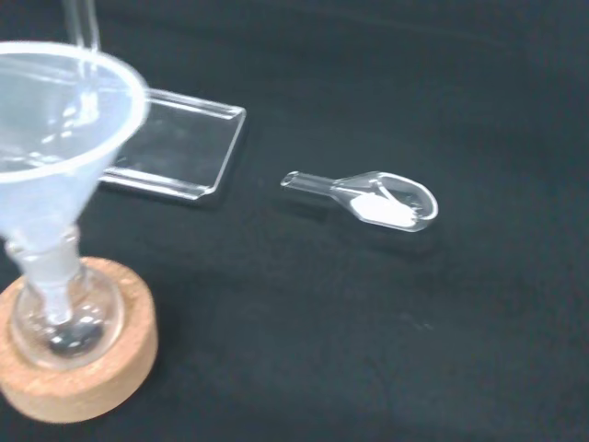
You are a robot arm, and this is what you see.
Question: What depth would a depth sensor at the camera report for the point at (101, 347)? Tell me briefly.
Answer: Somewhere near 26.9 centimeters.

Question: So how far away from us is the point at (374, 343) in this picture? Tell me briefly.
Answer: Looks like 32.3 centimeters.

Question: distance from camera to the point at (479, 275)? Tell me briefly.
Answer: Estimated at 36.5 centimeters.

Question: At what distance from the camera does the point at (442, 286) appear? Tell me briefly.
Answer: Somewhere near 35.6 centimeters.

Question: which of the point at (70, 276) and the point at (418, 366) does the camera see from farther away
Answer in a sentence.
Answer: The point at (418, 366) is farther.

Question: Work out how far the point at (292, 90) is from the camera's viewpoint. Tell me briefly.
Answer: 48.2 centimeters.

